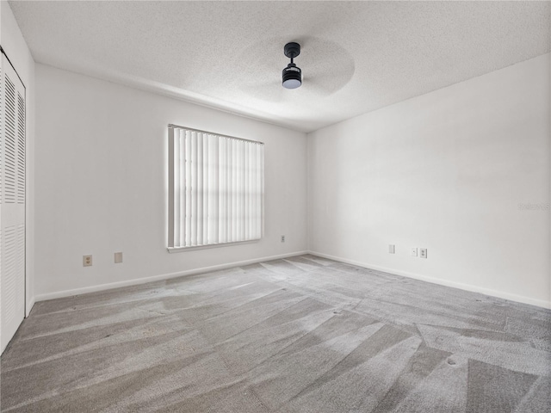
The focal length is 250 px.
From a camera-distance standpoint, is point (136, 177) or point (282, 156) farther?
point (282, 156)

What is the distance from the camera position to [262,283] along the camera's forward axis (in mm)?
3215

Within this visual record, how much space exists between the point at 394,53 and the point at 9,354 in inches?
156

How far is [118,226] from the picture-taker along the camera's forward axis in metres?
3.06

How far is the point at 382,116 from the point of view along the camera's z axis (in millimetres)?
3861

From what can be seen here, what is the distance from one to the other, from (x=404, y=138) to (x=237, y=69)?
248cm

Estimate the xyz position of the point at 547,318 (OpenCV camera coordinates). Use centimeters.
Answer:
(241, 100, 223)

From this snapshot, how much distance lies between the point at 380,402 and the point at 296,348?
2.03ft

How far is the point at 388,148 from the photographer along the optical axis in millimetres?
3799

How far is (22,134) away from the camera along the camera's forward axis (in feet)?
7.22

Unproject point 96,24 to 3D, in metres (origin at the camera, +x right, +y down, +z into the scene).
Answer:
(-1.48, -1.51, 2.09)

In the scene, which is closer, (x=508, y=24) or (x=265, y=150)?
(x=508, y=24)

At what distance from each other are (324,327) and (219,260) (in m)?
2.25

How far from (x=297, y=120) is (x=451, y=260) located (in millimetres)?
3111

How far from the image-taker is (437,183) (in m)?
3.27

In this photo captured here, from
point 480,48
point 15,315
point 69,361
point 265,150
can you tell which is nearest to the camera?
point 69,361

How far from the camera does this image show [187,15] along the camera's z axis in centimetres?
198

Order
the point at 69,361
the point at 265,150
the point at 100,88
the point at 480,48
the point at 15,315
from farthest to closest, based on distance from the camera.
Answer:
1. the point at 265,150
2. the point at 100,88
3. the point at 480,48
4. the point at 15,315
5. the point at 69,361

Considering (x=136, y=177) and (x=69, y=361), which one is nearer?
(x=69, y=361)

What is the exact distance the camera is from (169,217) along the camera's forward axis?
11.3 ft

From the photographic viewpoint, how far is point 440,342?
73.9 inches

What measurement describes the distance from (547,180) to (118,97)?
477cm

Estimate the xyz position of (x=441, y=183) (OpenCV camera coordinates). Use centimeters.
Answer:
(213, -29, 323)
